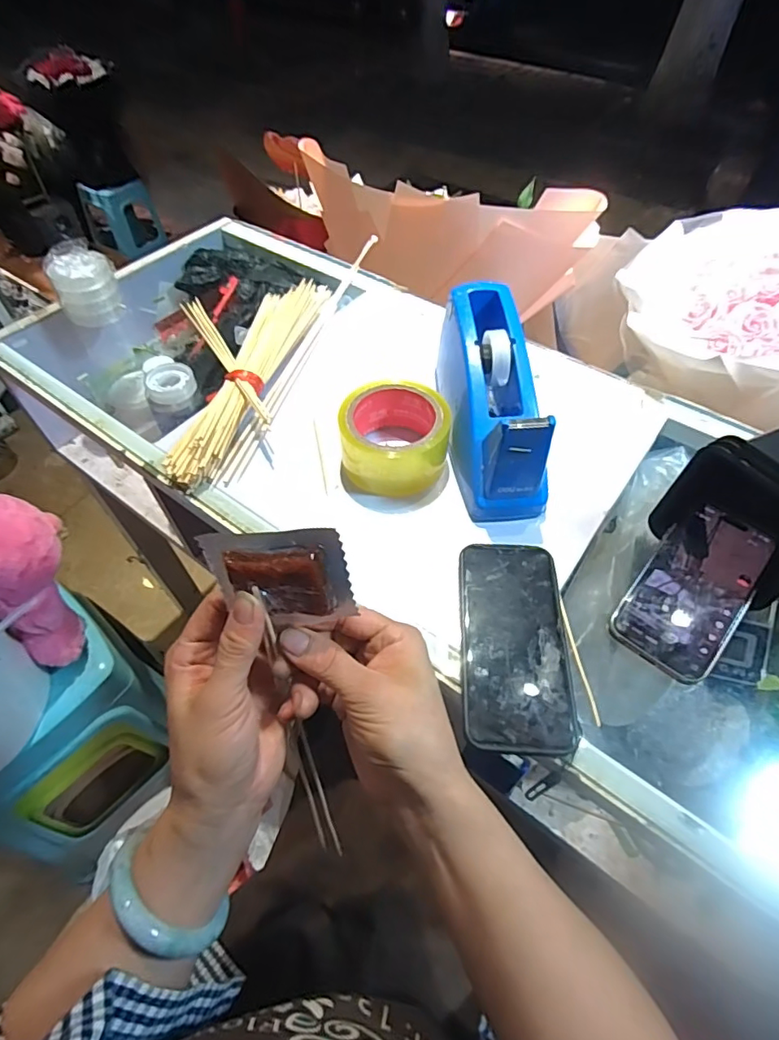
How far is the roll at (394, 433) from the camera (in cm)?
48.6
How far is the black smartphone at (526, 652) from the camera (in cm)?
38.7
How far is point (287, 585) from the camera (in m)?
0.255
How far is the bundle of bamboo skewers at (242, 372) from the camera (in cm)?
57.2
